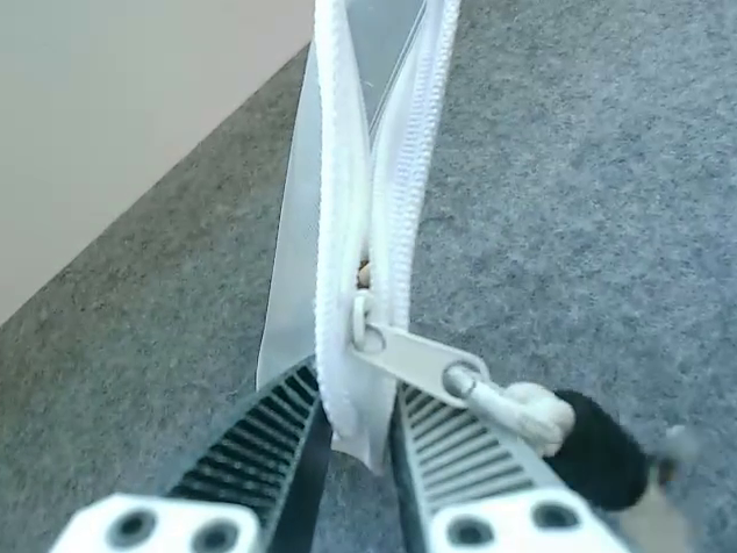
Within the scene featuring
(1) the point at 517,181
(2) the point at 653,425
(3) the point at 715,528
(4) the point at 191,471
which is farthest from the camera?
(1) the point at 517,181

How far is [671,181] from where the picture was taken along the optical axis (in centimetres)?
26.0

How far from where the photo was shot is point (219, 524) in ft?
0.257

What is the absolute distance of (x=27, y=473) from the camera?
12.66 inches

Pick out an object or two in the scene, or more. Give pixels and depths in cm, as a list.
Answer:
- white zipper tape [340, 230]: 11.0 cm
- black bead [595, 464]: 11.1 cm
- slider [366, 335]: 10.8 cm

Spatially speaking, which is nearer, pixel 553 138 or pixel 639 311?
pixel 639 311

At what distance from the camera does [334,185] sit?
110 millimetres

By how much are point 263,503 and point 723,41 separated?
13.56 inches

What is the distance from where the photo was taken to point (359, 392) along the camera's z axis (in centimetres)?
11.3

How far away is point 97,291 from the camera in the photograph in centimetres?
39.1

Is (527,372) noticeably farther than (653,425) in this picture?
Yes

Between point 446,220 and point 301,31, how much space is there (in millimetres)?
283

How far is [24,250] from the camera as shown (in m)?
0.424

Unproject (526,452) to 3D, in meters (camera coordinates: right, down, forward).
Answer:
(0.028, 0.031, 0.094)

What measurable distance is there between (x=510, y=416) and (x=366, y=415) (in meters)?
0.031

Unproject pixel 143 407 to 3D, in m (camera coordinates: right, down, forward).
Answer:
(-0.133, 0.078, 0.313)

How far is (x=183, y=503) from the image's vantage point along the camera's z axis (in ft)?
0.272

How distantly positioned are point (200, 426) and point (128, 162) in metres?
0.259
